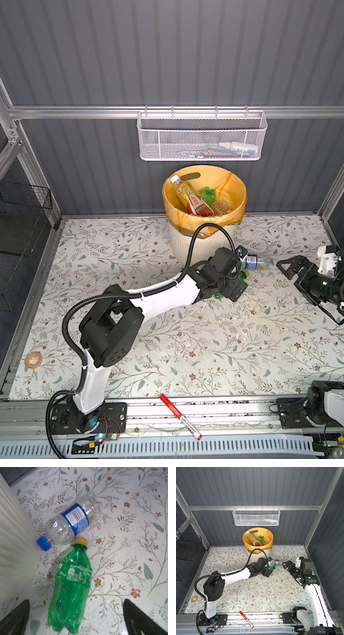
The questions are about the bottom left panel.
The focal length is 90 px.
Q1. Estimate the camera's range to the point at (118, 519). Measure in m.
A1. The depth of the point at (118, 519) is 0.253 m.

Q2. Compute the depth of the point at (114, 580) in camera coordinates. Measure in m.
A2. The range from the camera to the point at (114, 580) is 0.205 m.

Q3. distance camera the point at (108, 572)
Measure in m.
A3. The camera sees the point at (108, 572) at a depth of 0.210 m.

Q4. Tell me which of the green bottle at (72, 583) and the point at (152, 473) sits nearer to the lens.
A4. Comparing how far the green bottle at (72, 583) and the point at (152, 473) are from the camera, the nearer is the green bottle at (72, 583).

Q5. Check: the point at (1, 518) nearer than 0.21 m to camera? (yes/no)
A5. yes

Q6. i need the depth for the point at (63, 525)
Measure in m.
A6. The depth of the point at (63, 525) is 0.184 m.

